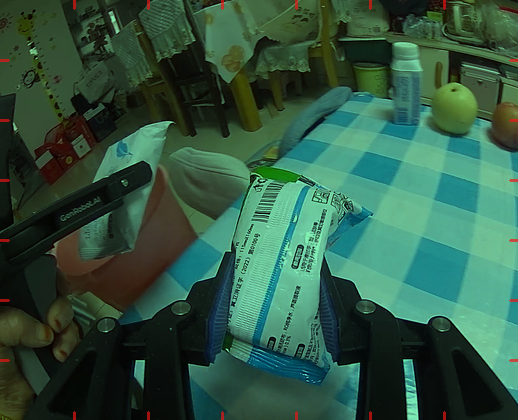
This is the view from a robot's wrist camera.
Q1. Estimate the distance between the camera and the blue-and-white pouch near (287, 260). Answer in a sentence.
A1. The distance from the camera to the blue-and-white pouch near (287, 260) is 101 millimeters.

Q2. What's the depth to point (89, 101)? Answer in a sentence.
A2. The camera is separated from point (89, 101) by 2389 millimeters.

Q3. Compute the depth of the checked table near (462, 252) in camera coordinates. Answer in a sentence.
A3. The checked table near (462, 252) lies at roughly 185 millimeters from the camera.

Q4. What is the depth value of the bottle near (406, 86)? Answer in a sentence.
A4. Measured from the camera, the bottle near (406, 86) is 306 millimeters away.

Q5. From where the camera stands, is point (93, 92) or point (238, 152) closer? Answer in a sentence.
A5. Between point (238, 152) and point (93, 92), the nearer to the camera turns out to be point (238, 152).

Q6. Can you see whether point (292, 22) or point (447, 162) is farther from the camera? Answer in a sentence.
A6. Of point (292, 22) and point (447, 162), the more remote from the camera is point (292, 22).

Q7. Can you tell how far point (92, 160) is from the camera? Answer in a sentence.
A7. The distance between the camera and point (92, 160) comes out to 2163 millimeters.

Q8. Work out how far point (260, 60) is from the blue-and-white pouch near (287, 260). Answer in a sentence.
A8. The distance separating point (260, 60) and the blue-and-white pouch near (287, 260) is roughly 1520 millimeters.

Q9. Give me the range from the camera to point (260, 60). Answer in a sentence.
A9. The estimated depth of point (260, 60) from the camera is 1326 millimeters.

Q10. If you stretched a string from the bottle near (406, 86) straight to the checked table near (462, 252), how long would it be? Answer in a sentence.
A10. The bottle near (406, 86) and the checked table near (462, 252) are 261 millimeters apart.

